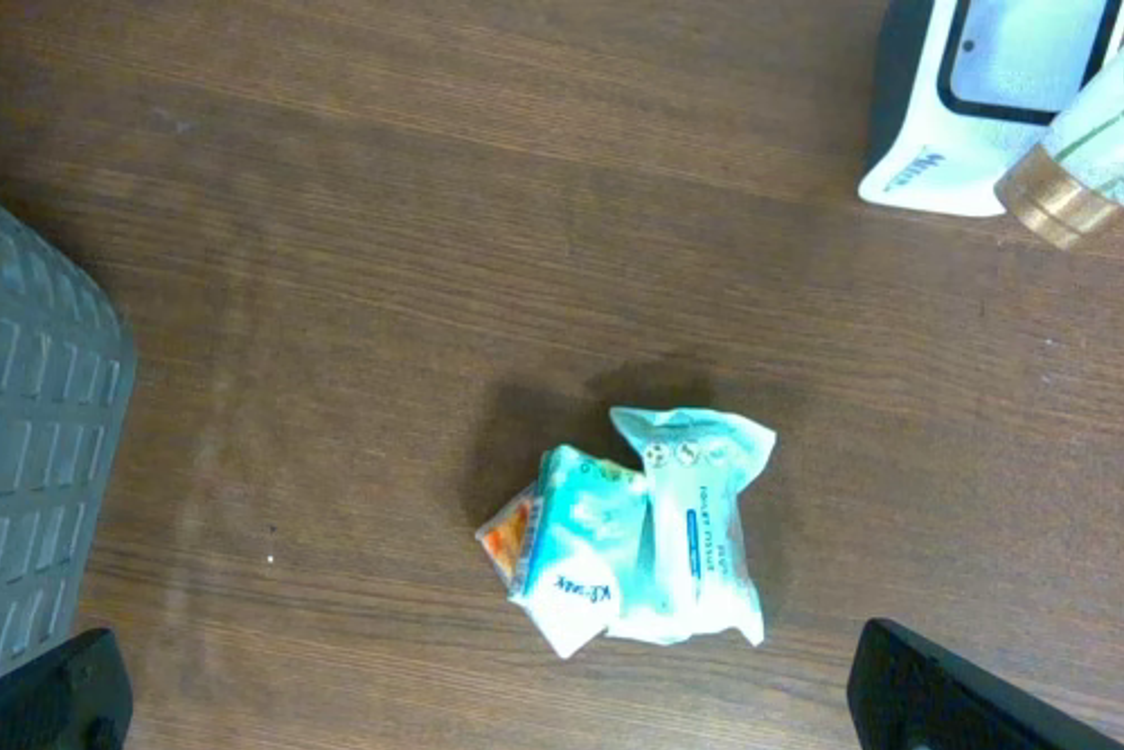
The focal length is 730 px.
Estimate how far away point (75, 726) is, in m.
0.084
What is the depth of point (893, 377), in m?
0.401
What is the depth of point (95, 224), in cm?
39.5
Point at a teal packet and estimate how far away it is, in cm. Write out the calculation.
Location: (701, 447)
Opposite edges: (687, 636), (693, 411)
Size in the image = sqrt((693 - 687)^2 + (636 - 411)^2) = 225 px
Real size: about 10.9 cm
Distance from the camera = focal length * real size / size in the image = 730 * 10.9 / 225 = 35.4 cm
